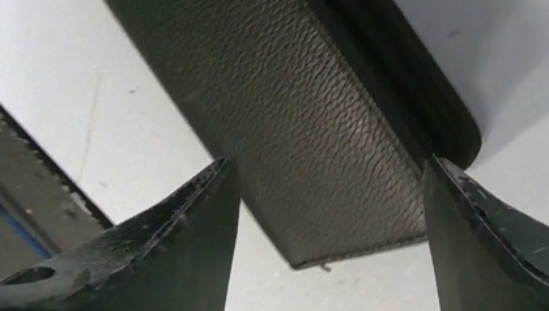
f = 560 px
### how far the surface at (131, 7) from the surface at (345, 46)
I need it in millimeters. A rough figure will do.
98 millimeters

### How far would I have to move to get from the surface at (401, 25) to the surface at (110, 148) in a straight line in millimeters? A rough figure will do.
181 millimeters

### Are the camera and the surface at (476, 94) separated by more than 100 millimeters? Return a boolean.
True

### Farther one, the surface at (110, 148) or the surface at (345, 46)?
The surface at (110, 148)

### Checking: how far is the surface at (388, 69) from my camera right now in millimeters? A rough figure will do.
203 millimeters

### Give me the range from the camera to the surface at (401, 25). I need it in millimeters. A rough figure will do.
202 millimeters

